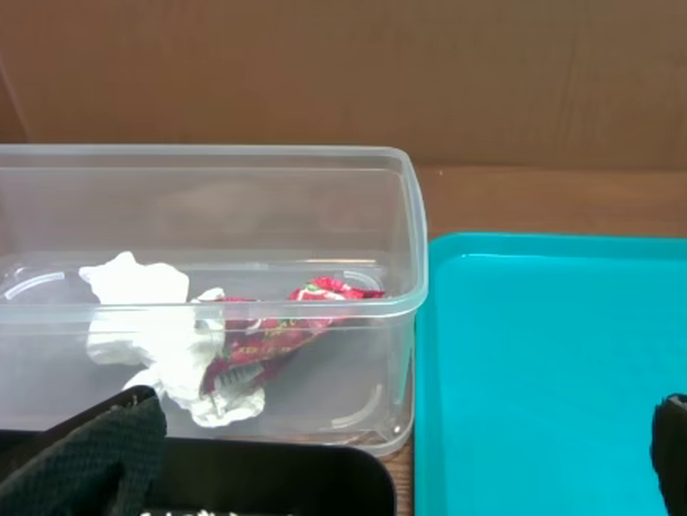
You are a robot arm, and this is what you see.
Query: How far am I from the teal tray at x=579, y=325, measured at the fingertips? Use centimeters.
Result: 30.4 cm.
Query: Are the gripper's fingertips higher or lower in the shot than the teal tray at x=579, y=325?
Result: Lower.
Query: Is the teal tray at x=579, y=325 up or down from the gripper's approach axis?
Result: Down.
